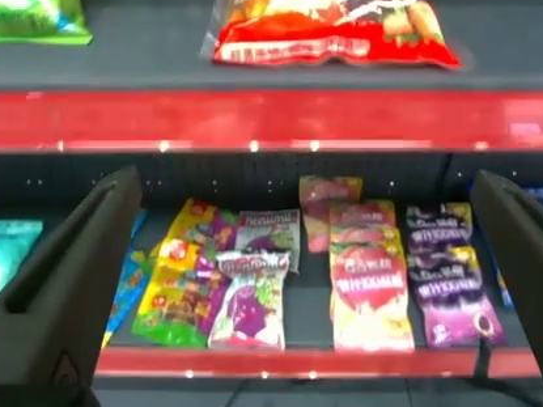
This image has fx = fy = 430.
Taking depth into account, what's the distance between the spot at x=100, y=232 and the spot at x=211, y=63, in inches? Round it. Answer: 9 inches
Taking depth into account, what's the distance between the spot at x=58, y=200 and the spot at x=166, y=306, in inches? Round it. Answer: 11 inches
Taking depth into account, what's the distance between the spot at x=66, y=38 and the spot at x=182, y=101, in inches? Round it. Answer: 5 inches
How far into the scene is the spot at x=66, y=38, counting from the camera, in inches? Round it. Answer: 13 inches
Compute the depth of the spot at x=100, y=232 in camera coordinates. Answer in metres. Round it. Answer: 0.10 metres
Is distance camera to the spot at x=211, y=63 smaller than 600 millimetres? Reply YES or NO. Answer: YES
